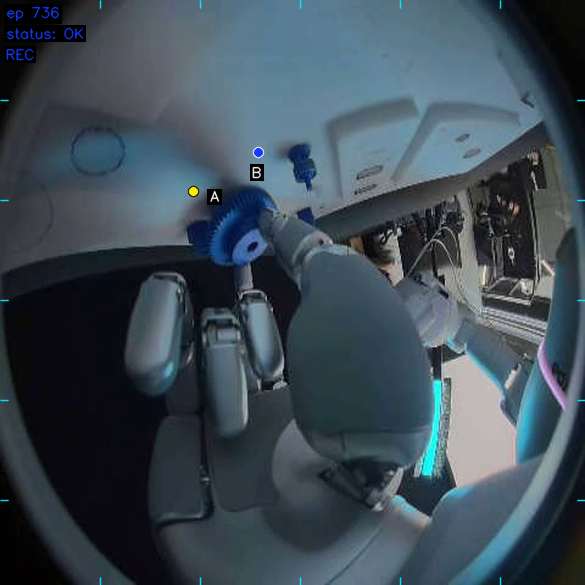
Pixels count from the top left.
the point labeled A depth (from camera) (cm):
9
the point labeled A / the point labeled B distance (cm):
5
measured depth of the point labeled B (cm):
8
